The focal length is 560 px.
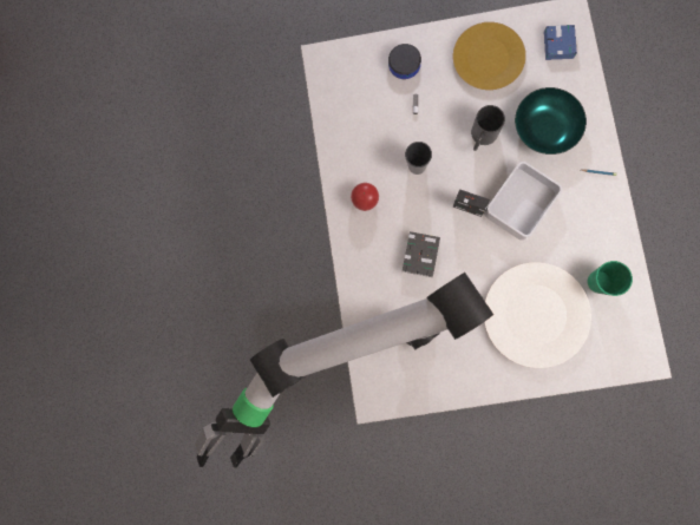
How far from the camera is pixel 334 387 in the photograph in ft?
6.778

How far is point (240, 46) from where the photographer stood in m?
2.263

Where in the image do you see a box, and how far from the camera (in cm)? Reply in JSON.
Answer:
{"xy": [471, 203], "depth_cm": 132.5}

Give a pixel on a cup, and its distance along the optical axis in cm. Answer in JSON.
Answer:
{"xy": [418, 157], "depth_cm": 142.9}

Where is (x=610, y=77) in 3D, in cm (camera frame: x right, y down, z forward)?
(99.5, -70.7, 211.4)

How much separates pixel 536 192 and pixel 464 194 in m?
0.207

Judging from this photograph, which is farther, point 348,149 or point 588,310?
point 348,149

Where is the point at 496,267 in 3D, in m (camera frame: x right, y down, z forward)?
(0.364, 0.012, 1.385)

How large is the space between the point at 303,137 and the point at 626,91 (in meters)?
1.242

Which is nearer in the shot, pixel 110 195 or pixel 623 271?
pixel 623 271

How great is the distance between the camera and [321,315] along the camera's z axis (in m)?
2.102

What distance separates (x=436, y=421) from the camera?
79.49 inches

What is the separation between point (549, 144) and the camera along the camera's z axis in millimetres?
1405

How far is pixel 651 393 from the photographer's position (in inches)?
77.35

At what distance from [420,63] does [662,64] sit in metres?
1.229

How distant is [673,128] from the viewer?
6.791ft

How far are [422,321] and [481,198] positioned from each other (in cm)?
59.2

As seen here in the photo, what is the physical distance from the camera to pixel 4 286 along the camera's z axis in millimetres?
2228

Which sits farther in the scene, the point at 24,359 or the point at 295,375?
the point at 24,359

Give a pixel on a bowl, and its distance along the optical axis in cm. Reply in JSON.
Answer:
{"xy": [550, 120], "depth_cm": 141.3}
